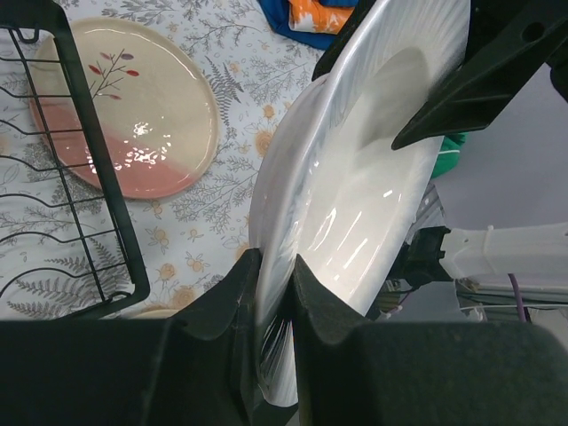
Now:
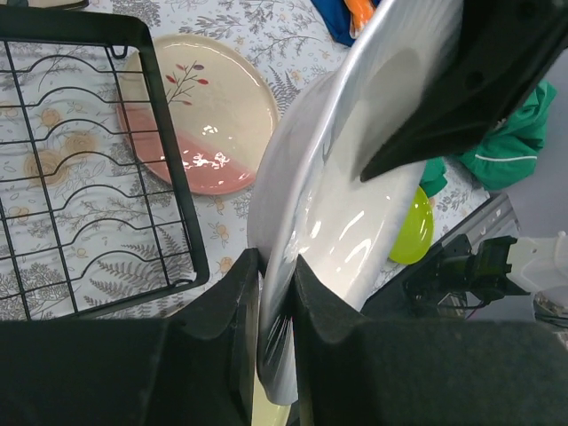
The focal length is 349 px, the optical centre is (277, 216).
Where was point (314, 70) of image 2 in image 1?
[253, 62]
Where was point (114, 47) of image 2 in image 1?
[21, 30]
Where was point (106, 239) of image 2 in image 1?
[26, 254]
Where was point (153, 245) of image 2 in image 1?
[83, 257]
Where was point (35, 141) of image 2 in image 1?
out of view
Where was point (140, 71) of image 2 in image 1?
[57, 60]
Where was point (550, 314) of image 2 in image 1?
[469, 291]
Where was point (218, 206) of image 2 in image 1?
[156, 210]
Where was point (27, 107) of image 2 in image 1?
out of view
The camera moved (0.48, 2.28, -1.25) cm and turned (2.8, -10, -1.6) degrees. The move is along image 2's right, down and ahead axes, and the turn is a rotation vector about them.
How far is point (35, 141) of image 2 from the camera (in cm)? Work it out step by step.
Match in image 1: out of view, so can't triangulate
Depth by eye ≈ 33.7 cm
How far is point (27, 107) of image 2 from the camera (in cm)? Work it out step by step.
Match in image 1: out of view, so can't triangulate
Depth by eye ≈ 35.3 cm
